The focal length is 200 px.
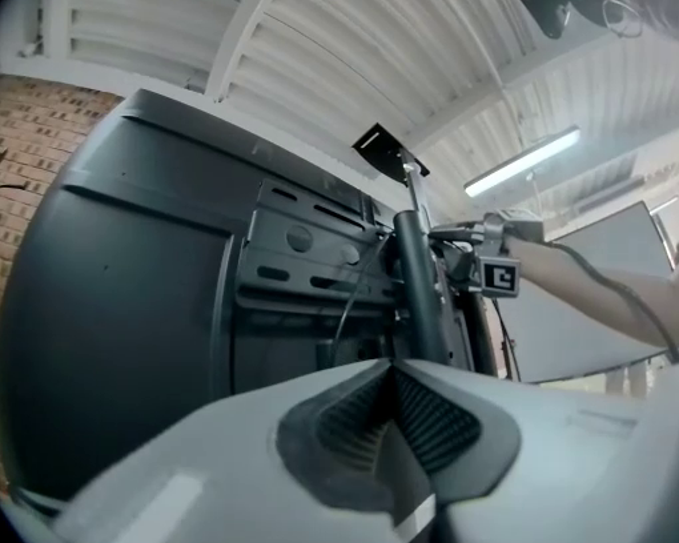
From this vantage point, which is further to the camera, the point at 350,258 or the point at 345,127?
the point at 345,127

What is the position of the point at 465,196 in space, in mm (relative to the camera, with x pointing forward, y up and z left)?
(1930, 877, -1425)

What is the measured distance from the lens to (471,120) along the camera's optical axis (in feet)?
3.72

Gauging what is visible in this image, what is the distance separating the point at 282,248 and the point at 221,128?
281 millimetres

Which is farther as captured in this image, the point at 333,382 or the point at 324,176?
the point at 324,176

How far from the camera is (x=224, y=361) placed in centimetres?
18.8

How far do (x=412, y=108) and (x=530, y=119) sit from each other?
1060mm

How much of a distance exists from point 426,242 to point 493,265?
0.329ft

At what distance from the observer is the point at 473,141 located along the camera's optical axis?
1.30 meters

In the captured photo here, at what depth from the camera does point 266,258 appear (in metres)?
0.17

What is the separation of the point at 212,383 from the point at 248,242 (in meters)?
0.14

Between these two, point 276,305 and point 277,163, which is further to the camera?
point 277,163

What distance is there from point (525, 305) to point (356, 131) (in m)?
1.69

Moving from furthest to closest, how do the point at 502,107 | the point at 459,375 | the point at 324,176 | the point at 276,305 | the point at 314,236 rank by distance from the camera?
the point at 502,107
the point at 324,176
the point at 314,236
the point at 276,305
the point at 459,375

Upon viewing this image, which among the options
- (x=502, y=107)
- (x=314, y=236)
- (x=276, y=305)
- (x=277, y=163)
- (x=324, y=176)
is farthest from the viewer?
(x=502, y=107)

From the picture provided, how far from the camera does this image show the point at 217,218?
9.16 inches

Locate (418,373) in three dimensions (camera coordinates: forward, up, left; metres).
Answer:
(0.086, -0.050, -0.037)

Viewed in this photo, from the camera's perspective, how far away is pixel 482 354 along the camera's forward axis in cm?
32.1

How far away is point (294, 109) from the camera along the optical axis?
119.3 centimetres

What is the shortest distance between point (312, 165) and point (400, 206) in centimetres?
163.5

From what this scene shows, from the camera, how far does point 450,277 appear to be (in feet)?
0.94

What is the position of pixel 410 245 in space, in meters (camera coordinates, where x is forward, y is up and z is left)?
(0.271, 0.037, -0.101)

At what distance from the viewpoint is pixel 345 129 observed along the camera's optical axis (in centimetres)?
133.3
